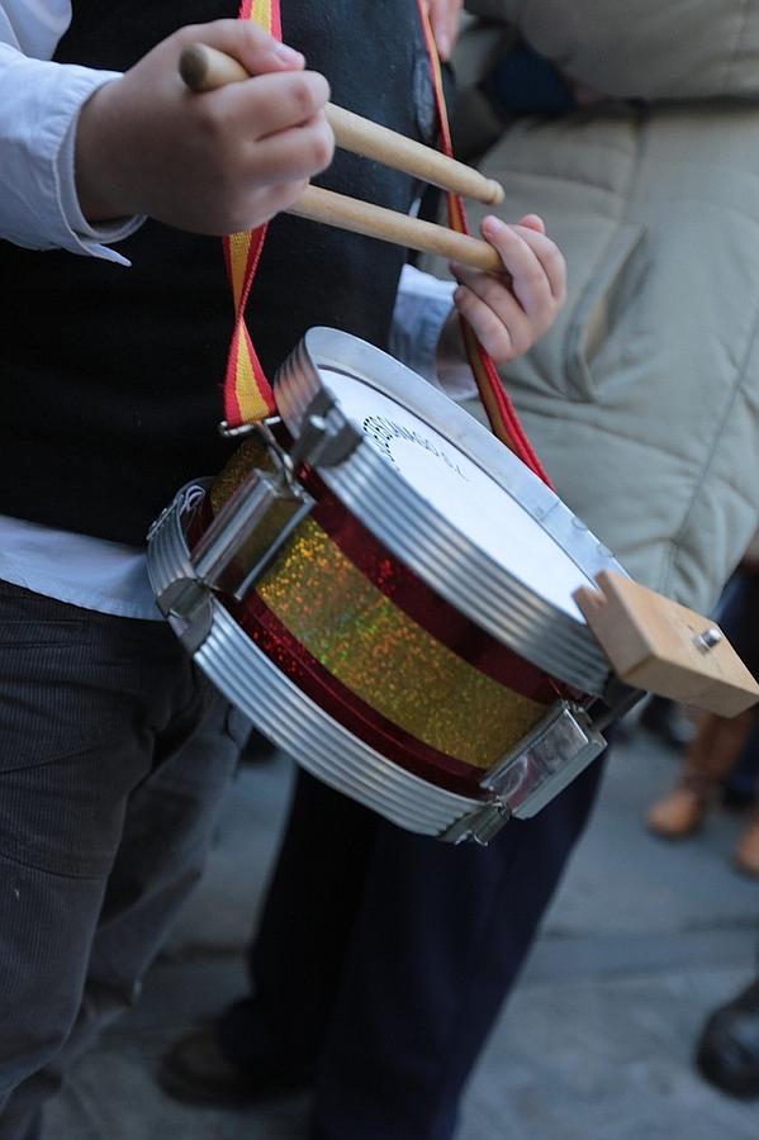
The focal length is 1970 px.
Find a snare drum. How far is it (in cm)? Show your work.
Position in the image: (392, 598)
Edges: (266, 431), (544, 799)
Apparent span = √((544 - 266)² + (799 - 431)²) = 461 px
True span ≈ 22.4 cm
Depth = focal length × true span / apparent span = 1970 × 22.4 / 461 = 95.7 cm
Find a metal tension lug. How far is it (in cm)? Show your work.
Position in the image: (545, 760)
Edges: (503, 802), (589, 717)
Apparent span = √((589 - 503)² + (802 - 717)²) = 121 px
True span ≈ 6.0 cm
Depth = focal length × true span / apparent span = 1970 × 6.0 / 121 = 97.7 cm
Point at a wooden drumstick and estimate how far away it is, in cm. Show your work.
Position in the image: (354, 132)
Edges: (181, 56), (501, 198)
Apparent span = √((501 - 181)² + (198 - 56)²) = 350 px
True span ≈ 17.0 cm
Depth = focal length × true span / apparent span = 1970 × 17.0 / 350 = 95.7 cm
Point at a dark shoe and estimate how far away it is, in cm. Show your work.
Position in the image: (221, 1076)
Edges: (160, 1063), (306, 1087)
Apparent span = √((306 - 160)² + (1087 - 1063)²) = 148 px
True span ≈ 12.1 cm
Depth = focal length × true span / apparent span = 1970 × 12.1 / 148 = 161.1 cm
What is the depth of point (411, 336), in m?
1.238
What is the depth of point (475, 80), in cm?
140.0
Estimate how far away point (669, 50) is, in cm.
124.6
